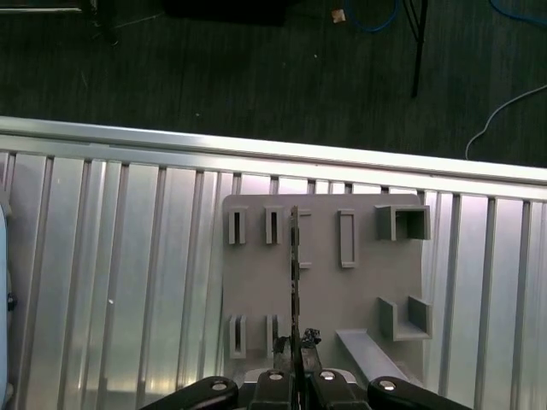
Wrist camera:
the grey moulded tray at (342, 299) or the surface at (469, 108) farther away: surface at (469, 108)
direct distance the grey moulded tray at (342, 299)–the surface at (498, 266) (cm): 17.7
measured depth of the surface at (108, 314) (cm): 35.0
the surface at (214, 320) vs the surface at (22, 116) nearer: surface at (214, 320)
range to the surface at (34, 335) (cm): 34.6
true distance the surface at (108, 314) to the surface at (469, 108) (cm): 134.1
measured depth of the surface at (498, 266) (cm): 36.4
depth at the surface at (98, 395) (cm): 34.7
